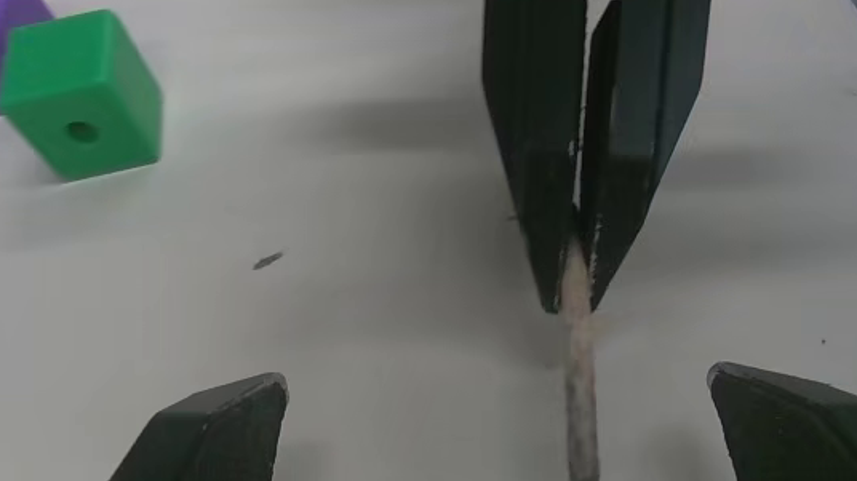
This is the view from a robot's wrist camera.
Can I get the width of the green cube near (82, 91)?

Roughly 43mm.

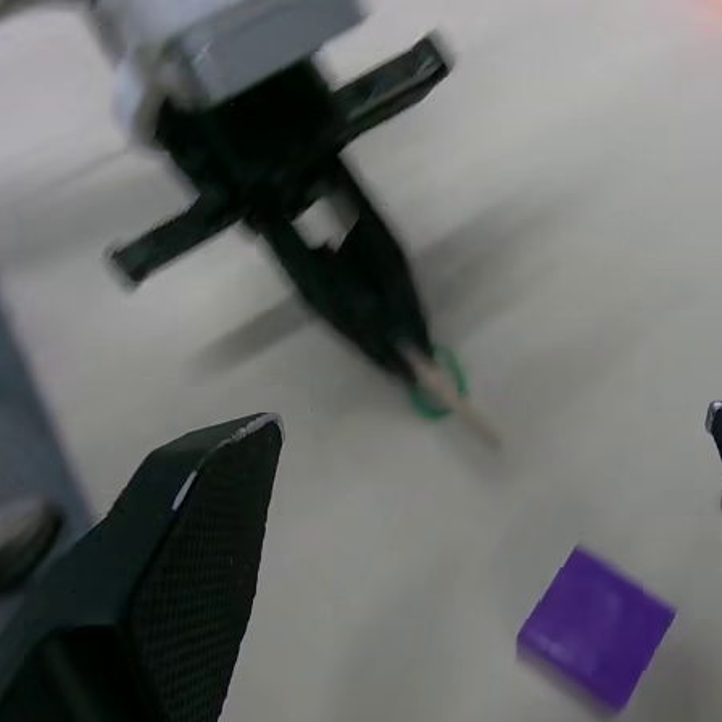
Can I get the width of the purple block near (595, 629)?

Roughly 28mm.

